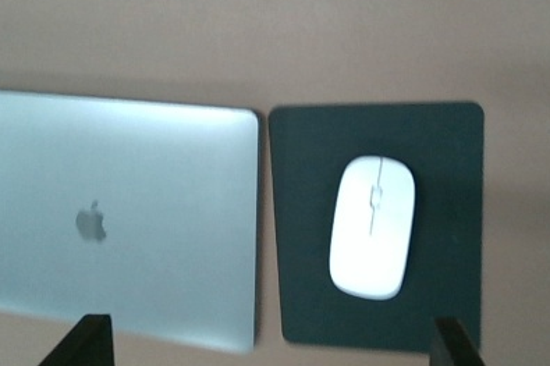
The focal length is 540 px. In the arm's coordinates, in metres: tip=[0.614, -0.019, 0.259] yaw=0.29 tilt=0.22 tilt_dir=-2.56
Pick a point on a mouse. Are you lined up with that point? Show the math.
Mouse: at (376, 189)
Spot straight below the gripper: (362, 173)
Gap right in the picture: about 0.011 m
Gap up in the picture: about -0.012 m
Picture right, in the arm's axes = (cos(yaw), sin(yaw)) = (cos(0.29), sin(0.29)) = (0.958, 0.286)
Picture up, in the arm's axes = (-sin(yaw), cos(yaw)) = (-0.286, 0.958)
Move = gap right * picture right + gap up * picture up = 0.011 * (0.958, 0.286) + (-0.012) * (-0.286, 0.958) = (0.014, -0.008) m
Target = tip + move = (0.614, -0.019) + (0.014, -0.008) = (0.628, -0.027) m
Length of the move = sqrt(0.014^2 + (-0.008)^2) = 0.016 m
Lined up (within 0.02 m)? 0.016 < 0.02, so yes
